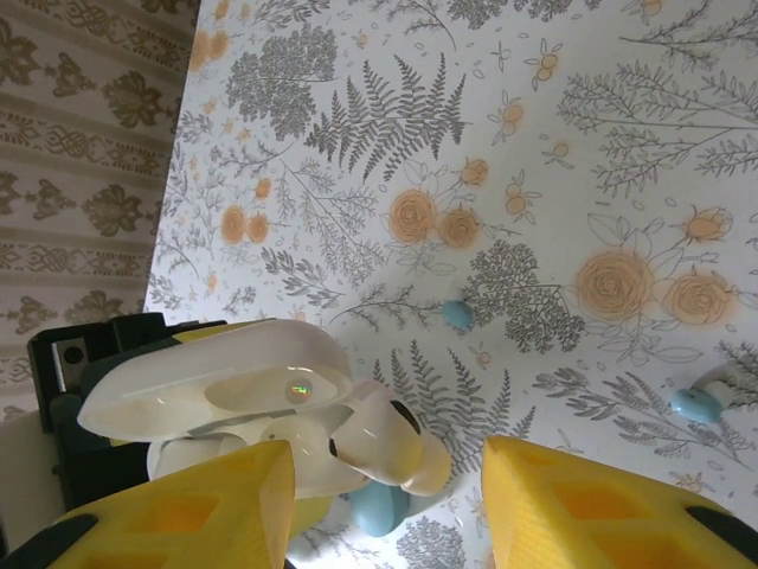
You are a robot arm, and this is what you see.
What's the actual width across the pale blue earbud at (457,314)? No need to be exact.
About 0.02 m
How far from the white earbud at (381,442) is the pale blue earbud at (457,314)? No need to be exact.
About 0.22 m
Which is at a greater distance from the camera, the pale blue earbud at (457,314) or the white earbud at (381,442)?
The pale blue earbud
